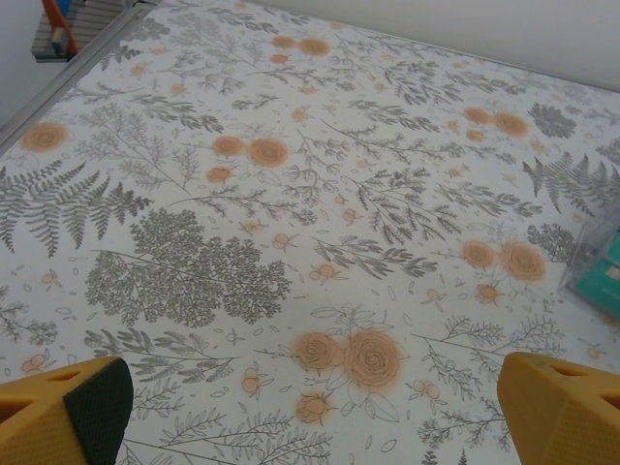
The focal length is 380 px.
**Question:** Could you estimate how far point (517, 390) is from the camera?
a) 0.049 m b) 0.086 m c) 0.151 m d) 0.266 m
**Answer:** b

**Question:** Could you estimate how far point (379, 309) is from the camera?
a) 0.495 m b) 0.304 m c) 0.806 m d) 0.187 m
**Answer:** b

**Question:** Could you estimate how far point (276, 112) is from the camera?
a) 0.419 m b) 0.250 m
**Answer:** a

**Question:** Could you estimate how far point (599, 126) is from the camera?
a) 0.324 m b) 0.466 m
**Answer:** b

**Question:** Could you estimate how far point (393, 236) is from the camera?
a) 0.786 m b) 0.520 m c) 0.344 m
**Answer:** c

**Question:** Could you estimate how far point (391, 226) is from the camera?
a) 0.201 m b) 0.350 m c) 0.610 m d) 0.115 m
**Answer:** b

